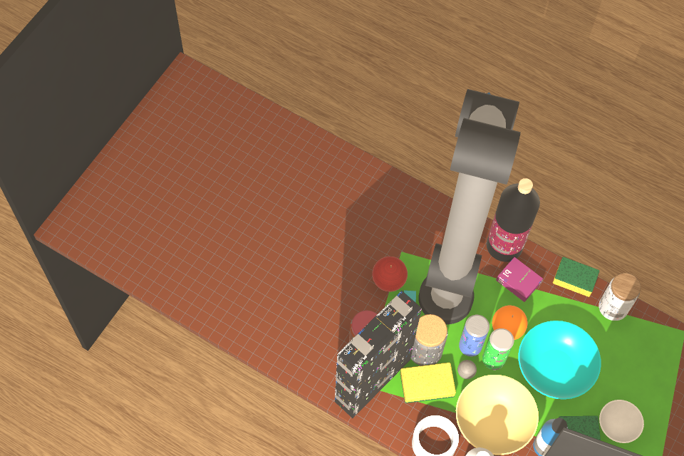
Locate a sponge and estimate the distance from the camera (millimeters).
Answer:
(576, 276), 2762 millimeters

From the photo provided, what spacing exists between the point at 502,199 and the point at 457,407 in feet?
1.53

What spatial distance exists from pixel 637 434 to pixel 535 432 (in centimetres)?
23.6

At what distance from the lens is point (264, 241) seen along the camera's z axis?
2823 millimetres

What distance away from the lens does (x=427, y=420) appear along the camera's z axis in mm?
2593

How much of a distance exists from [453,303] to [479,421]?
27.0 cm

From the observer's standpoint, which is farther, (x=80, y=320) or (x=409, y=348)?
(x=80, y=320)

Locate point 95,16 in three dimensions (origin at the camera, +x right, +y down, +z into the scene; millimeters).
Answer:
(-530, -457, 2559)

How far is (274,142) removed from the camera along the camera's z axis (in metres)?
2.94

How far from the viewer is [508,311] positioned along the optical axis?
105.62 inches

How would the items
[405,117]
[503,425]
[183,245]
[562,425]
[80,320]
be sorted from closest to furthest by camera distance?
1. [562,425]
2. [503,425]
3. [183,245]
4. [80,320]
5. [405,117]

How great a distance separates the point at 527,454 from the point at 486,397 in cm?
15.3

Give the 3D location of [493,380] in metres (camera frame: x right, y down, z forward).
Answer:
(0.337, 0.340, 2.641)

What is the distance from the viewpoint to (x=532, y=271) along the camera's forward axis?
277.4cm

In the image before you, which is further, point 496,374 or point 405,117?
point 405,117

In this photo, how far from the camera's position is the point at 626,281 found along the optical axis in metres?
2.65

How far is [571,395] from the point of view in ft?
8.66

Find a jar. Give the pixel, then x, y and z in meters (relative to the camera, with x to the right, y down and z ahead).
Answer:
[620,296], at (0.618, 0.153, 2.638)

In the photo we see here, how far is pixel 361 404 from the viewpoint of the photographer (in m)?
2.61
